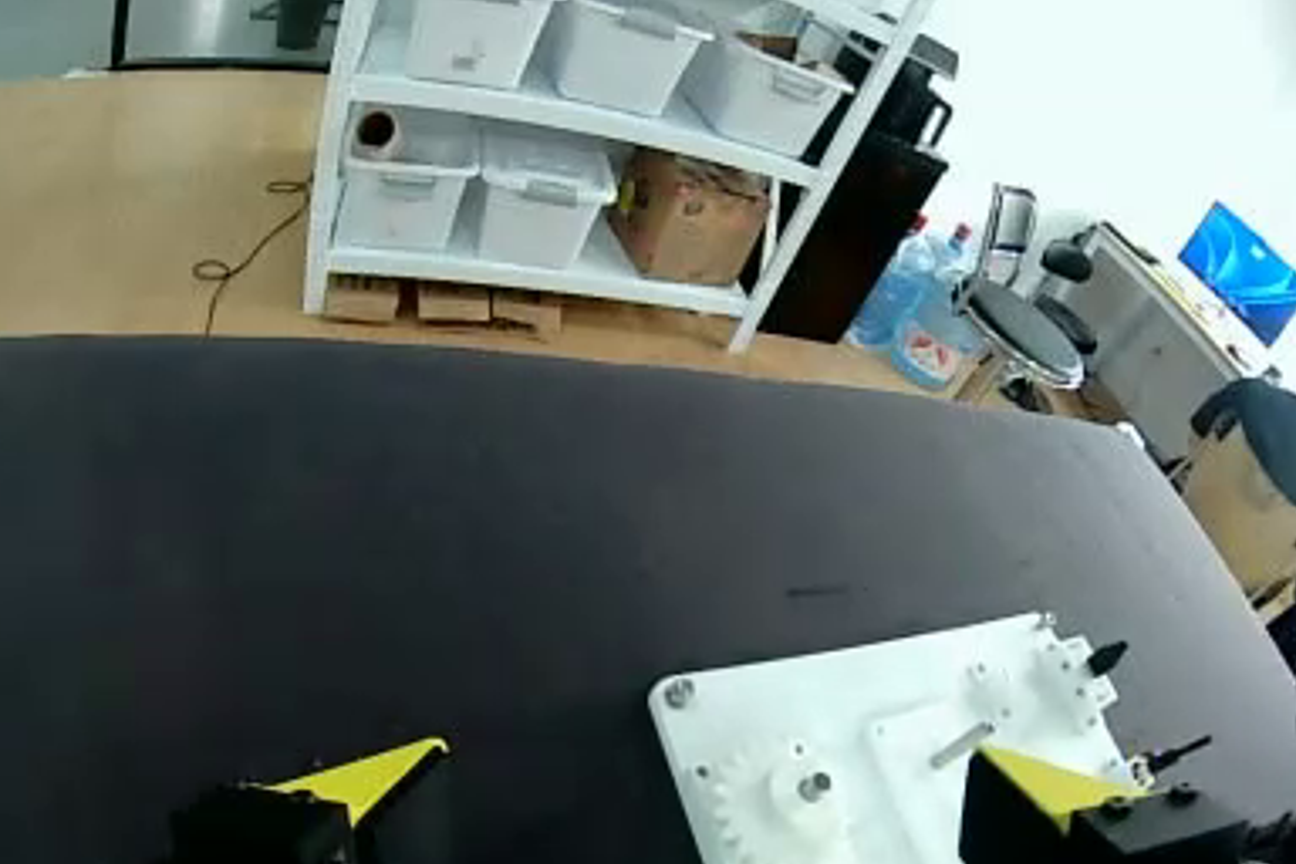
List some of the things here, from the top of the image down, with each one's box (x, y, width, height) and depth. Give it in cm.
white metal shelf: [351, 27, 466, 159]; 131.1 cm
clear plastic storage bin: [338, 115, 141, 135]; 123.7 cm
clear plastic storage bin: [479, 132, 139, 135]; 132.3 cm
cardboard box: [611, 148, 162, 139]; 153.1 cm
white metal shelf: [331, 202, 415, 115]; 156.8 cm
large water bottle: [847, 216, 91, 132]; 188.4 cm
large water bottle: [891, 223, 91, 165]; 187.9 cm
cardboard box: [324, 277, 78, 47]; 132.3 cm
cardboard box: [415, 280, 74, 44]; 144.5 cm
cardboard box: [489, 290, 75, 51]; 152.7 cm

